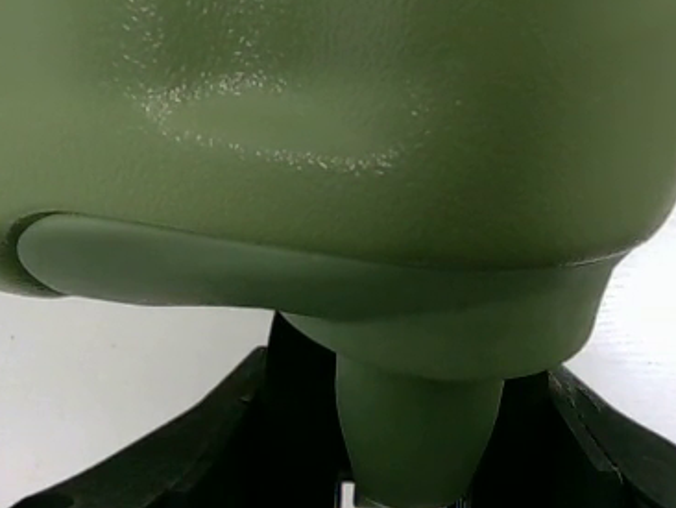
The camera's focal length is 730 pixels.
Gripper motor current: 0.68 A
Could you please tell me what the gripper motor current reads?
0.68 A
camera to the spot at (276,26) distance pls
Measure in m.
0.070 m.
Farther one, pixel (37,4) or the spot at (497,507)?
The spot at (497,507).
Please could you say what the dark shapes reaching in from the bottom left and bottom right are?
They appear to be the fingers of the gripper.
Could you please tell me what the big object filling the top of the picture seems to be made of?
Probably plastic
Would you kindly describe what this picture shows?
A close-up of a large, shiny green object with a rounded body and a narrower stem below it, with black gripper fingers at the bottom and a white surface behind.
